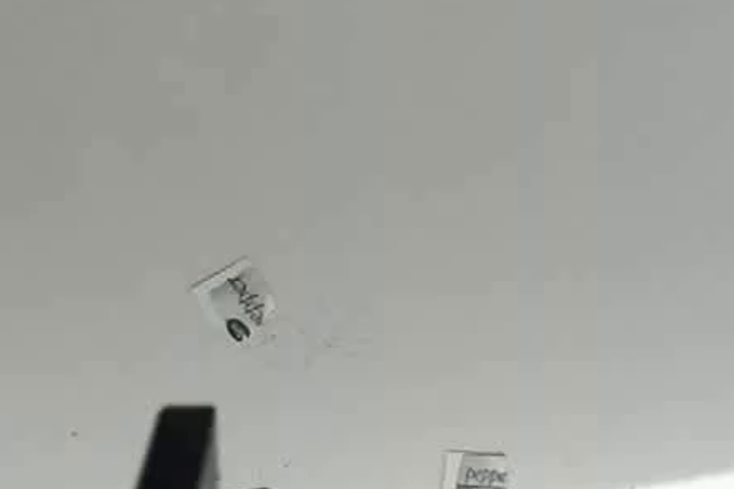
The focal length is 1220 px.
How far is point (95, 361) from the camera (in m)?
0.468
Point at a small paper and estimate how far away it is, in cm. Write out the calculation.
Pixel: (233, 293)
Edge pixels: (222, 271), (261, 343)
Size in the image = √((261 − 222)² + (343 − 271)²) = 82 px
Real size ≈ 3.2 cm
Distance from the camera = focal length × real size / size in the image = 1220 × 3.2 / 82 = 47.6 cm
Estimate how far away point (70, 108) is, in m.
0.447
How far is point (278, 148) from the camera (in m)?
0.468
